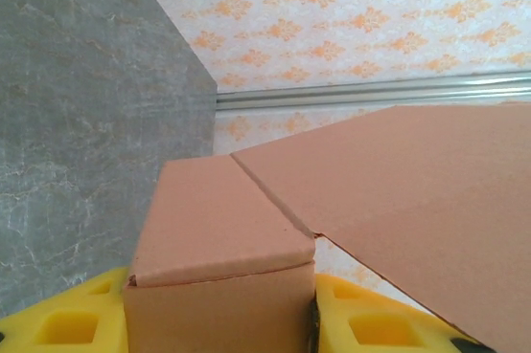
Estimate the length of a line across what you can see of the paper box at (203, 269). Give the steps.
Real span ≈ 3.8 cm
Endpoints: (131, 269), (312, 269)
Span in pixels = 312 - 131 = 181 px
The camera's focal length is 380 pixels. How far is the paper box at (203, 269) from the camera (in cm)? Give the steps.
Distance from the camera = focal length * real span / span in pixels = 380 * 3.8 / 181 = 8.0 cm
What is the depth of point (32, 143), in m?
0.309
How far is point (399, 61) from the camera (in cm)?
64.8
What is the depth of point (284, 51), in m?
0.644
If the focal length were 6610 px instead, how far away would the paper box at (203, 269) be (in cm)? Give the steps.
Distance from the camera = focal length * real span / span in pixels = 6610 * 3.8 / 181 = 138.8 cm
